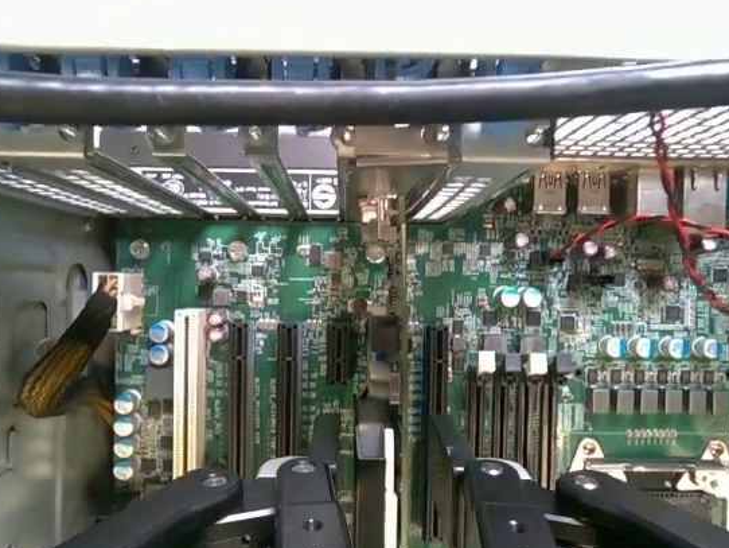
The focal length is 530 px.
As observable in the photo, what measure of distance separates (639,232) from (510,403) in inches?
3.62

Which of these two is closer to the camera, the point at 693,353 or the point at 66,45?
the point at 66,45

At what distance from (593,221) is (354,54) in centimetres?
18.3

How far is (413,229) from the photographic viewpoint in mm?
228

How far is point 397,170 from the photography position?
0.122 meters

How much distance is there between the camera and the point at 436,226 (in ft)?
0.749

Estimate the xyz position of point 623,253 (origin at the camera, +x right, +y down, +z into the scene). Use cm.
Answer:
(11.1, -0.9, 23.0)

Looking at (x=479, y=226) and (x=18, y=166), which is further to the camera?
(x=479, y=226)

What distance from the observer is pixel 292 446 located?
218mm

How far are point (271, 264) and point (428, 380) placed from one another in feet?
0.269

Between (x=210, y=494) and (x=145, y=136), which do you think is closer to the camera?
(x=210, y=494)

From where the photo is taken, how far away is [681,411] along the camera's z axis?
0.223 meters

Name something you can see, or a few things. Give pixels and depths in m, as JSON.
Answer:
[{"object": "green motherboard", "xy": [548, 300], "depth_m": 0.229}]

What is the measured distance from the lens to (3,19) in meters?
0.072

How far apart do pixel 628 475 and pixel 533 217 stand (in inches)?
4.64

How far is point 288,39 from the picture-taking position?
0.074 metres

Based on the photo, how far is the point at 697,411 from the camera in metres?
0.223

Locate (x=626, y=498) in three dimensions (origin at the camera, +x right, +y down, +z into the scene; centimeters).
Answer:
(4.8, 4.1, 9.7)
